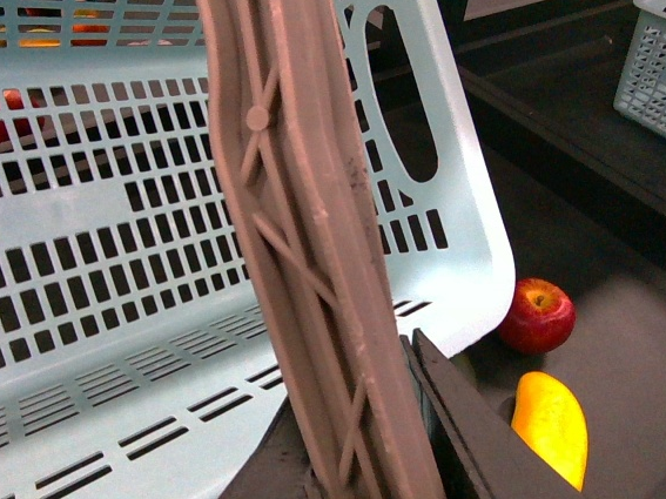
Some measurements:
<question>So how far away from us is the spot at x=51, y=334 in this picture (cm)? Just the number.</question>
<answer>30.8</answer>
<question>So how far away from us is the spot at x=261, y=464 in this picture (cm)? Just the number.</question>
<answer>6.4</answer>
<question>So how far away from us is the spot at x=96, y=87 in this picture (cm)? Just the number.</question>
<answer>35.9</answer>
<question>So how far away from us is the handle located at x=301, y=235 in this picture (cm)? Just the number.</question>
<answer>6.9</answer>
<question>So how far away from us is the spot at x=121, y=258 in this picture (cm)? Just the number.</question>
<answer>33.6</answer>
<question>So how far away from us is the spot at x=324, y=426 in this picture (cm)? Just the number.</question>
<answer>6.6</answer>
